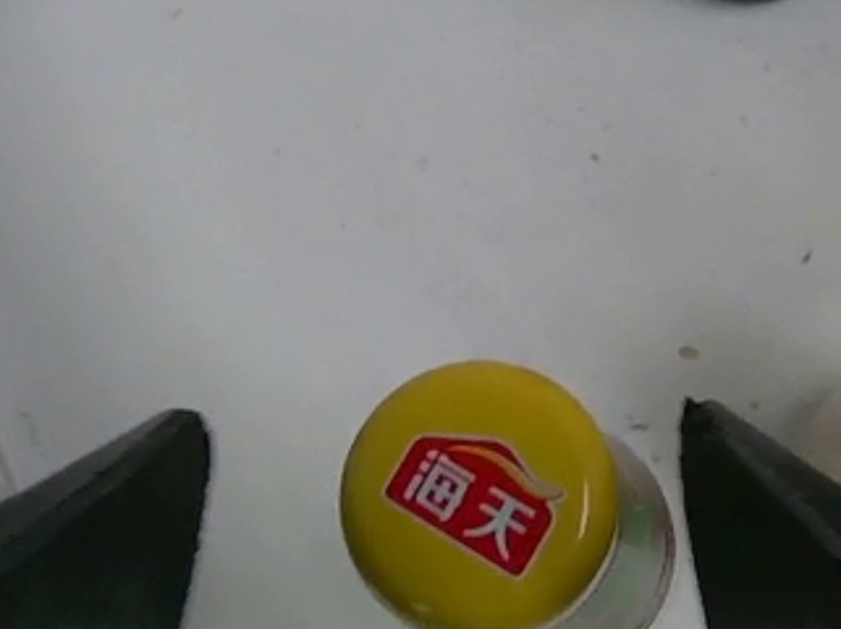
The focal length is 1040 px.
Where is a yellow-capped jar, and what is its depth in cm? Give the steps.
Position in the image: (506, 528)
Edge pixels: (411, 623), (598, 428)
Apparent span = √((598 - 411)² + (623 - 428)²) = 270 px
Physical span ≈ 3.1 cm
Distance = focal length × physical span / apparent span = 1040 × 3.1 / 270 = 11.9 cm
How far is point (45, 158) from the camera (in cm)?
36.4
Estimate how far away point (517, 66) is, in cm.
34.7
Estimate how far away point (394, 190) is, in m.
0.340
